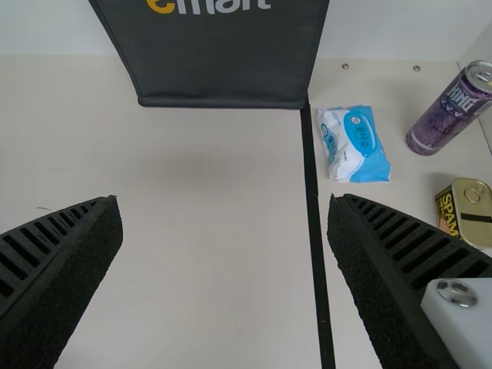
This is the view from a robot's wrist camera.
Guess the length of the wipes pack at (355,145). A rough figure will do. Spell it out.
Answer: Twelve centimetres
In the real world, how wide is the wipes pack at (355,145)? A rough figure will do. Spell it out.
Answer: Eight centimetres
Could you estimate how far the purple can at (453,108) is from the camera? A rough figure will do. Spell it out.
Answer: Forty centimetres
